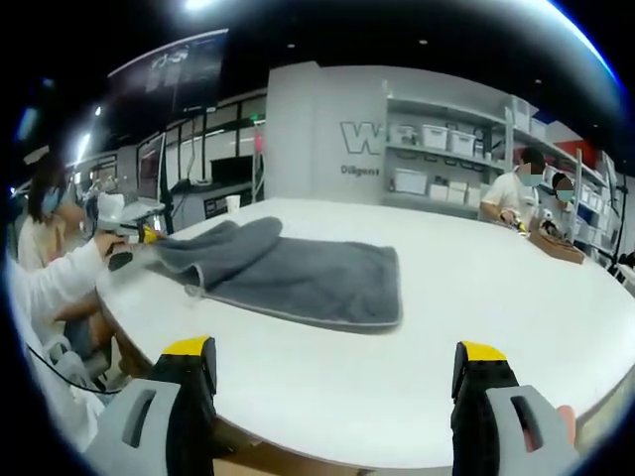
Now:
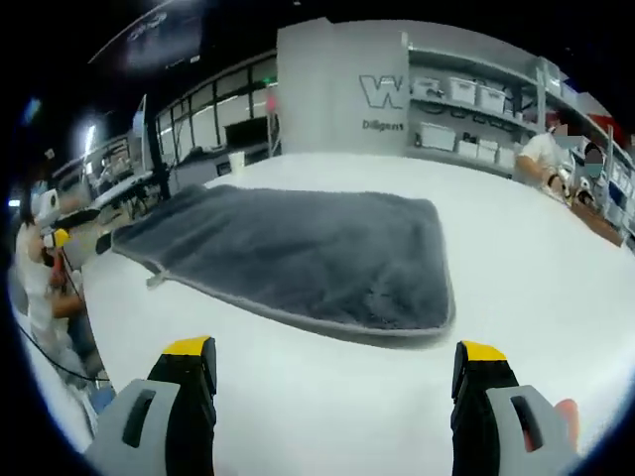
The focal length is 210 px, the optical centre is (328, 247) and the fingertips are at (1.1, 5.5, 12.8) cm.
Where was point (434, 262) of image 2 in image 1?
[391, 288]
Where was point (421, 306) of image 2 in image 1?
[382, 313]
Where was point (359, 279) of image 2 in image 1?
[343, 298]
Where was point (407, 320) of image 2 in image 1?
[373, 320]
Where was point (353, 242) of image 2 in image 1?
[338, 277]
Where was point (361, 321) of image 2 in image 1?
[345, 320]
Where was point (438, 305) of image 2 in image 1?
[392, 311]
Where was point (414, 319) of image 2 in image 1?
[377, 319]
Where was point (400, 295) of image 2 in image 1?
[369, 306]
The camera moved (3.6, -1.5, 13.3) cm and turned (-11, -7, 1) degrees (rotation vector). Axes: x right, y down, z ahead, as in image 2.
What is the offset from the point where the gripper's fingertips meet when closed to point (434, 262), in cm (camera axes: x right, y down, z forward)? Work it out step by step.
In image 1: (391, 288)
Lens distortion: too large to triangulate
Depth by eye ≈ 22.5 cm
Right of the camera ≈ 12.4 cm
Down from the camera ≈ 1.8 cm
Offset = (right, down, depth) - fingertips = (12.4, 1.8, 22.5) - (1.1, 5.5, 12.8) = (11.3, -3.7, 9.7) cm
Would the fingertips close on that exact spot? no
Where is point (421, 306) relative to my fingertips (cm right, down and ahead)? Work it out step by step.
In image 1: (382, 313)
Lens distortion: small
Corrected for the turn = (382, 313) rotated by (11, 7, -1) degrees = (408, 271)
Disparity in y = 271 - 306 = -35 px
Pixels from centre = 271 - 247 = 24 px
Depth = (focal length × move down - pixels from centre × move ahead) / disparity = (210 × (-1.5) - 24 × 13.3) / (-35) = (-315 - 319.2) / (-35) = -634.2 / (-35) = 18.1 cm
Right of the camera ≈ 8.8 cm
Down from the camera ≈ 5.7 cm
Offset = (right, down, depth) - fingertips = (8.8, 5.7, 18.1) - (1.1, 5.5, 12.8) = (7.7, 0.2, 5.3) cm
Would the fingertips close on that exact spot? no
